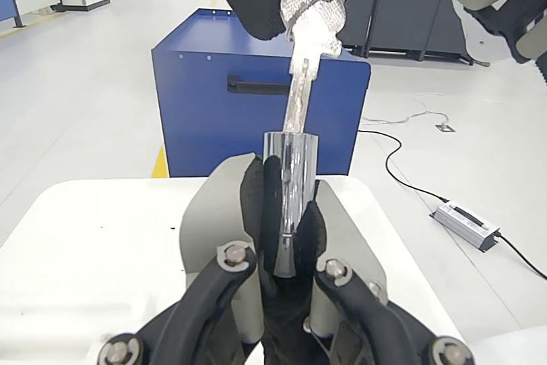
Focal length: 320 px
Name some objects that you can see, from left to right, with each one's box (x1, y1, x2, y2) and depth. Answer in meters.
1. blue storage shelf: [152, 9, 370, 177]; 0.639 m
2. silver power adapter: [430, 200, 499, 252]; 1.389 m

